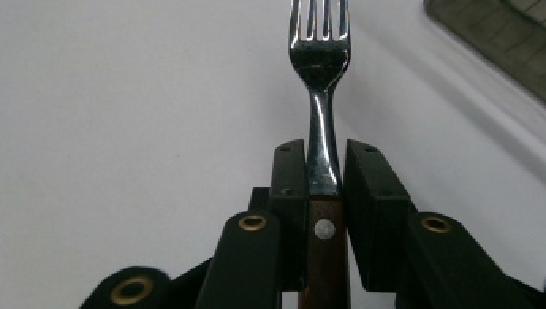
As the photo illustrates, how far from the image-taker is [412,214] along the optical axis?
7.0cm

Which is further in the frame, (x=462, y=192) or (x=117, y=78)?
(x=117, y=78)

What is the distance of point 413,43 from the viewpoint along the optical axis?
0.172m

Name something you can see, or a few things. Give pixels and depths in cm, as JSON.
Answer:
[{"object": "steel fork", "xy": [320, 40], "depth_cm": 11.2}]

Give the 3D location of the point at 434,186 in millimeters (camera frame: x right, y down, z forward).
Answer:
(69, 13, 144)

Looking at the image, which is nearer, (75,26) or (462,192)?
(462,192)

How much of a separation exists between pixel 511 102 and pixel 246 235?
0.151 m

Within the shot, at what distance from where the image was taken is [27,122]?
7.22 inches

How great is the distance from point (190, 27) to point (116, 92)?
0.179 ft

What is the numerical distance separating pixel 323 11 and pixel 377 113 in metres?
0.062

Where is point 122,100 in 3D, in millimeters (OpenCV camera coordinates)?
(-78, -28, 181)

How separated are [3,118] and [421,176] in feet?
0.695

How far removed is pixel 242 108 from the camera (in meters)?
0.170

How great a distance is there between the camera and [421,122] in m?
0.155

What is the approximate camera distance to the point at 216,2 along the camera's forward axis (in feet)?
0.658

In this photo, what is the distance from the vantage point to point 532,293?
6.0 cm

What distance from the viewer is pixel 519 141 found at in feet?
0.479
